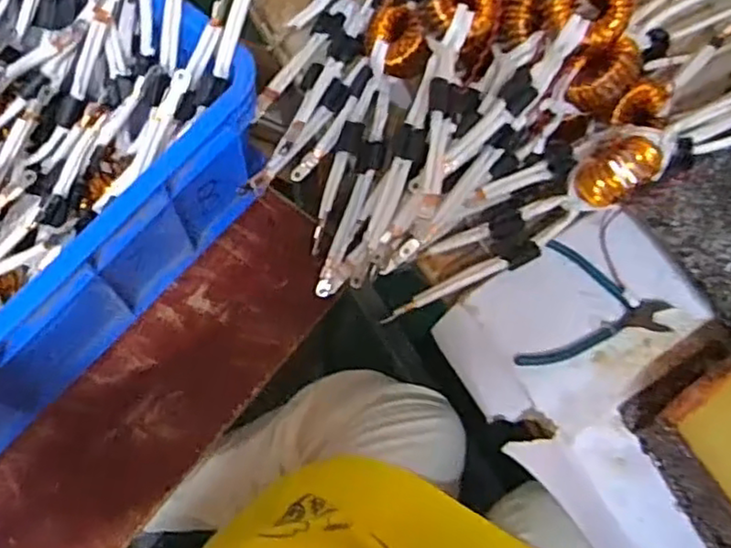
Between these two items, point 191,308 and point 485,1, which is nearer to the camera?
point 485,1

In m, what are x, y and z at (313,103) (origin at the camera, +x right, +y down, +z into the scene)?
(-0.054, -0.179, 0.700)

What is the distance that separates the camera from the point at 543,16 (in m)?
0.602

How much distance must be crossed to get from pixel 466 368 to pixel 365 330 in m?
0.612

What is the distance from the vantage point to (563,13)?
1.934ft

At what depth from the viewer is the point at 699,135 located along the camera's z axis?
0.607 meters

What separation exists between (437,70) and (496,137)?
3.25 inches

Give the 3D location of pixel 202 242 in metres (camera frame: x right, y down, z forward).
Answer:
(-0.182, -0.035, 0.747)

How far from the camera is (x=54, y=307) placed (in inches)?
22.76

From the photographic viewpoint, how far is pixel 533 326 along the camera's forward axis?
608 millimetres

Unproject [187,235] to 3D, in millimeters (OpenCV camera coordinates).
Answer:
(-193, -41, 722)

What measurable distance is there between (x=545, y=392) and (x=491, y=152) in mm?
223

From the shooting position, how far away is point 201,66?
2.034 feet

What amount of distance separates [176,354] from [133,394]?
0.199ft

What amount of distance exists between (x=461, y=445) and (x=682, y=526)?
23.0 cm

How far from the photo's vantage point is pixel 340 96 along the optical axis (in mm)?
706

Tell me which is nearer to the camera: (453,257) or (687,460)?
(687,460)

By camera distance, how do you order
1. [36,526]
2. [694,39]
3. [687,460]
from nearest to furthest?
[687,460] < [36,526] < [694,39]

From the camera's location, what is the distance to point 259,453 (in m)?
0.697

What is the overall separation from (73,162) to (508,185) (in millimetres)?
416

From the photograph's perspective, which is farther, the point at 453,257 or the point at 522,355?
the point at 453,257

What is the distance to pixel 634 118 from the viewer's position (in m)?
0.675

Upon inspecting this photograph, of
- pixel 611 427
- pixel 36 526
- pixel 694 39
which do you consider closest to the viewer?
pixel 611 427
